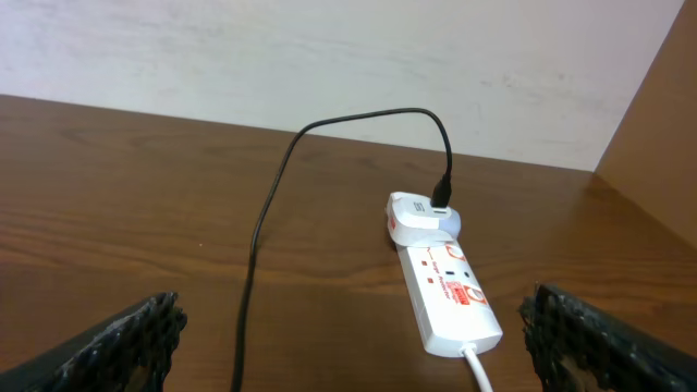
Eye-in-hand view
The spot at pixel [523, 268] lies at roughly 40 centimeters from the camera.
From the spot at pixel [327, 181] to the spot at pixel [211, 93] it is 25 centimeters.
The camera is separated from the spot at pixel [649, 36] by 56 centimeters.
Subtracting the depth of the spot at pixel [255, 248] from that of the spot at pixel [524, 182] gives 24 centimeters.
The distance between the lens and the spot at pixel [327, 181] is 50 centimeters.
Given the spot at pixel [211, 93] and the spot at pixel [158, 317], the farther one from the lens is the spot at pixel [211, 93].
